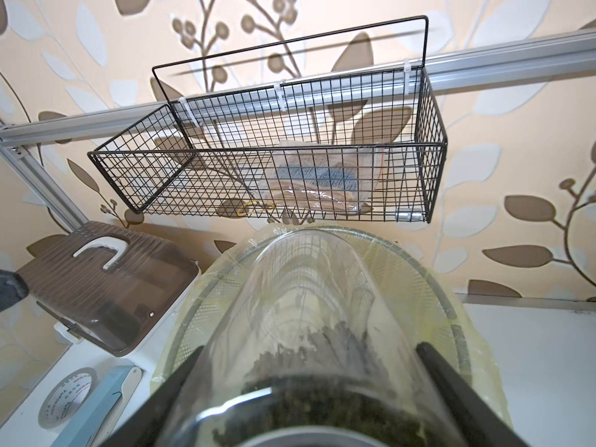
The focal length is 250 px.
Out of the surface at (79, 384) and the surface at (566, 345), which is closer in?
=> surface at (566, 345)
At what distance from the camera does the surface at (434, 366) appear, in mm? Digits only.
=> 71
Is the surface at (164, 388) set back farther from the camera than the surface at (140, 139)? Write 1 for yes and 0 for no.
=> 0
